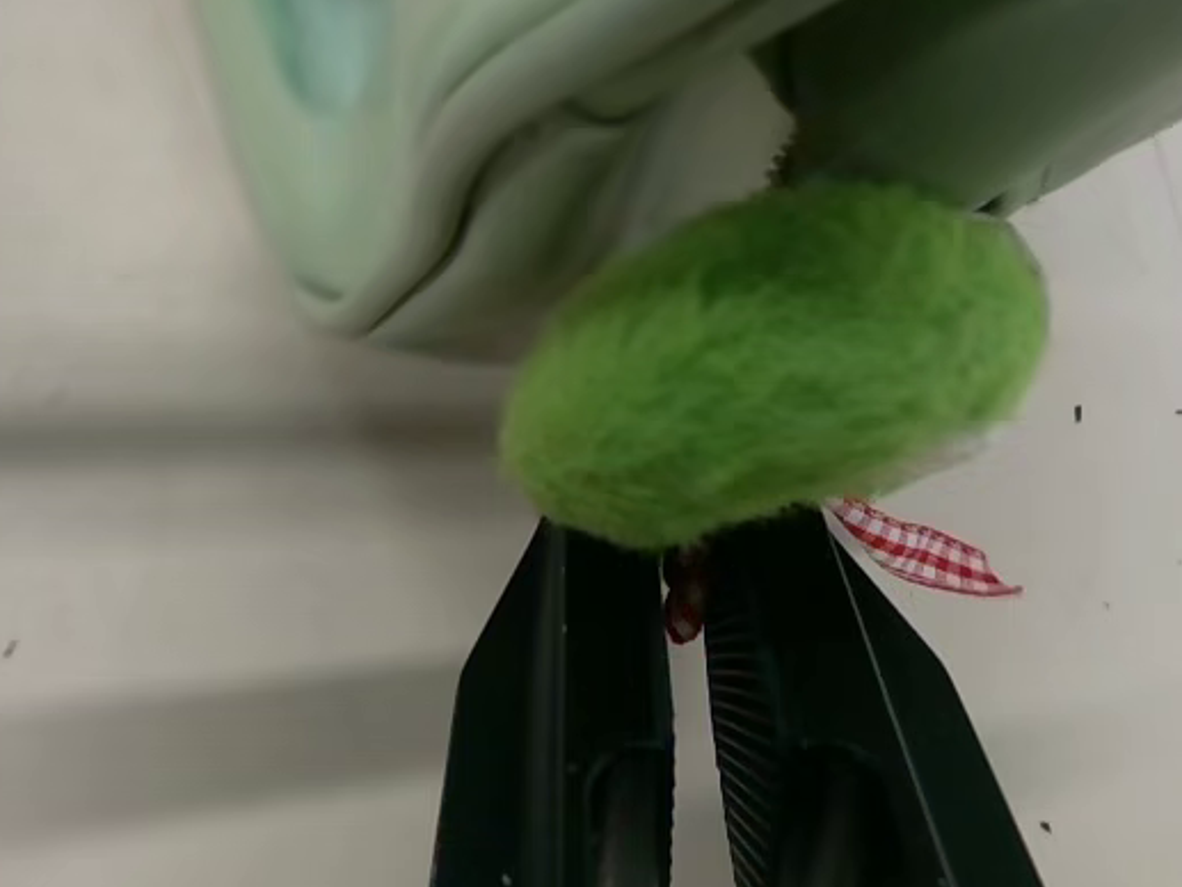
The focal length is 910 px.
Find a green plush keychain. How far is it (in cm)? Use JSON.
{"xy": [803, 348], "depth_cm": 5.6}
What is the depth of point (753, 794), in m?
0.07
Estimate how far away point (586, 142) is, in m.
0.07
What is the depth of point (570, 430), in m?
0.07
